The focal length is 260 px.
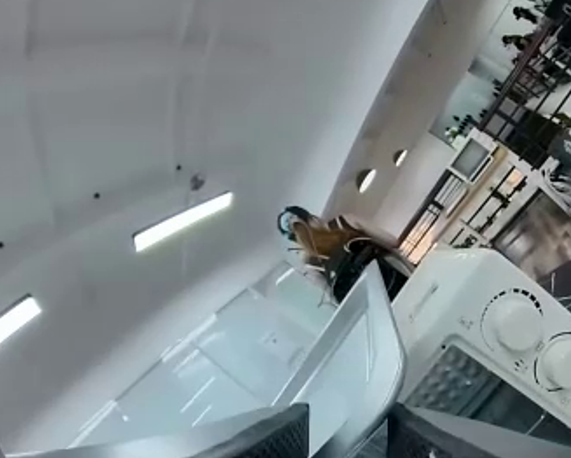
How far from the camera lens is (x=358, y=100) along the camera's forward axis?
2941mm

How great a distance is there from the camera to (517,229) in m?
2.111

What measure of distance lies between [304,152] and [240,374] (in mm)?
2932

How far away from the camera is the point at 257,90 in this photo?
338.0 centimetres

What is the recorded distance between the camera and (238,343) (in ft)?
9.837

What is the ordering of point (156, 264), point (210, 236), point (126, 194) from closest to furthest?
point (126, 194), point (156, 264), point (210, 236)

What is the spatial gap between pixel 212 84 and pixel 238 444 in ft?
11.433

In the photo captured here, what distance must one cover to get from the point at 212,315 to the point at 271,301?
83.2 centimetres

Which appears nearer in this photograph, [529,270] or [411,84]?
[529,270]

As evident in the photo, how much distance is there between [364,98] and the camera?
2.897m

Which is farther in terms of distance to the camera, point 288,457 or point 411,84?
point 411,84

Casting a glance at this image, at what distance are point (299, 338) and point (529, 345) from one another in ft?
11.069

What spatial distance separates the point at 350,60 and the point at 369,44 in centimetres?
28.2

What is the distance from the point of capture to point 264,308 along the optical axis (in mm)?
3501

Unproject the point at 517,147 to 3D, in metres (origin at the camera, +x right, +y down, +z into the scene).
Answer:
(2.489, -1.042, 2.247)

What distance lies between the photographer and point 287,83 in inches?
133.61

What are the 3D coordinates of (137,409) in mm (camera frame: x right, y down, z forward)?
(-1579, 1695, 2181)

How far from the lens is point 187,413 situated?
2255 millimetres

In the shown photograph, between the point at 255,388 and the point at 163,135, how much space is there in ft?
9.662

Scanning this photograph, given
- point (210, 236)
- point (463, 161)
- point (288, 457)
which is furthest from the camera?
point (210, 236)

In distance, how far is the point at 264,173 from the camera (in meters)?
4.185

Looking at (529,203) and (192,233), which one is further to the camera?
(192,233)

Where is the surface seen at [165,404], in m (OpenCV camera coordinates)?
(-1.307, 1.692, 2.284)
